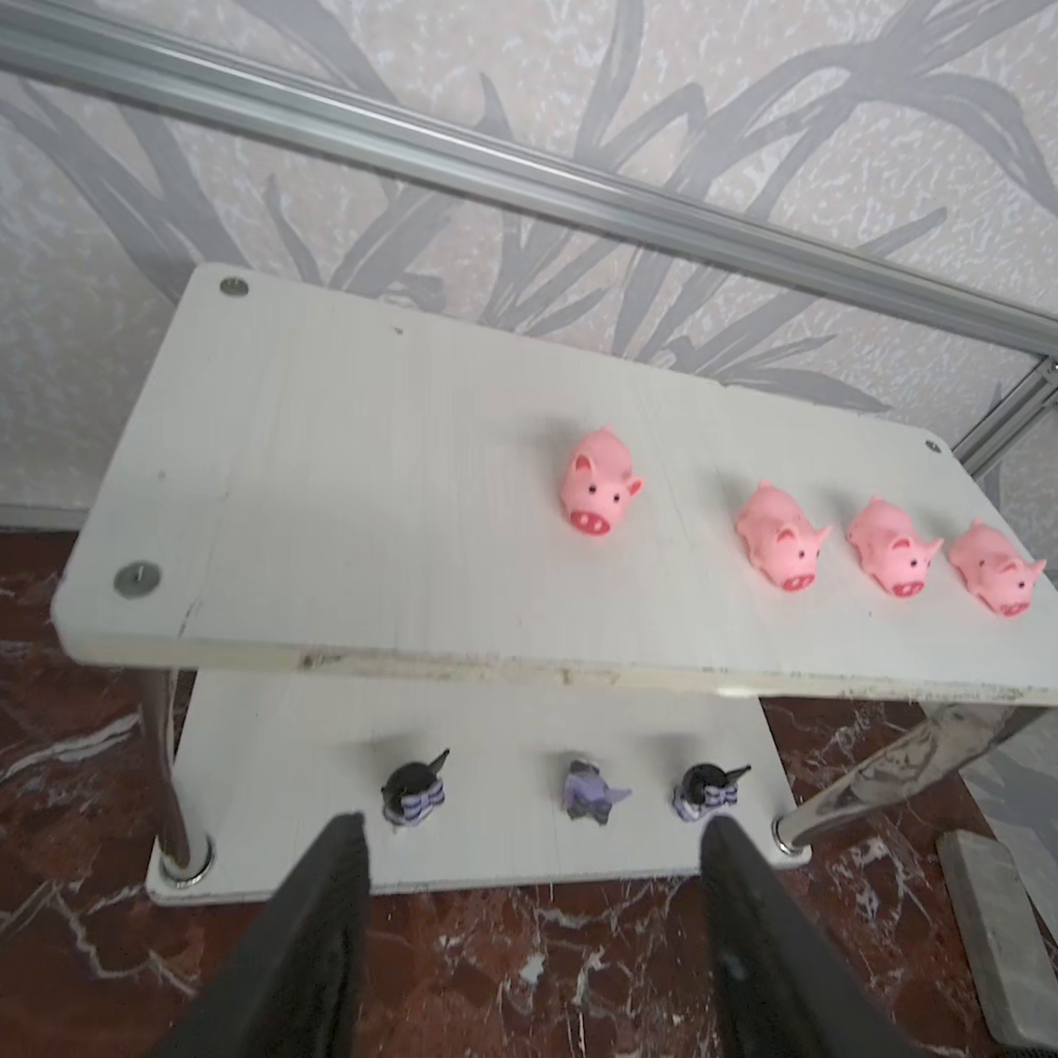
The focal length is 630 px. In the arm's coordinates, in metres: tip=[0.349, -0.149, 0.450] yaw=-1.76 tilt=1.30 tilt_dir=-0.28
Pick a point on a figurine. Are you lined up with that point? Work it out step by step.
Figurine: at (412, 792)
Where the gripper would land if it went straight down: (411, 998)
Gap right in the picture ≈ 0.027 m
Gap up in the picture ≈ 0.143 m
Picture right, in the arm's axes = (cos(yaw), sin(yaw)) = (cos(-1.76), sin(-1.76)) = (-0.188, -0.982)
Picture up, in the arm's axes = (-sin(yaw), cos(yaw)) = (0.982, -0.188)
Move = gap right × picture right + gap up × picture up = 0.027 × (-0.188, -0.982) + 0.143 × (0.982, -0.188) = (0.135, -0.053) m
Target = tip + move = (0.349, -0.149) + (0.135, -0.053) = (0.484, -0.202) m
Distance to move = √(0.135² + (-0.053)²) = 0.145 m
Lined up (within 0.02 m)? 0.145 ≥ 0.02, so no
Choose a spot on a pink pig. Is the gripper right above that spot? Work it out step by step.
Pink pig: at (896, 555)
Where the gripper would land if it went straight down: (411, 998)
Gap right in the picture ≈ 0.214 m
Gap up in the picture ≈ 0.175 m
Picture right, in the arm's axes = (cos(yaw), sin(yaw)) = (cos(-1.76), sin(-1.76)) = (-0.188, -0.982)
Picture up, in the arm's axes = (-sin(yaw), cos(yaw)) = (0.982, -0.188)
Move = gap right × picture right + gap up × picture up = 0.214 × (-0.188, -0.982) + 0.175 × (0.982, -0.188) = (0.132, -0.243) m
Target = tip + move = (0.349, -0.149) + (0.132, -0.243) = (0.481, -0.392) m
Distance to move = √(0.132² + (-0.243)²) = 0.277 m
Lined up (within 0.02 m)? 0.277 ≥ 0.02, so no
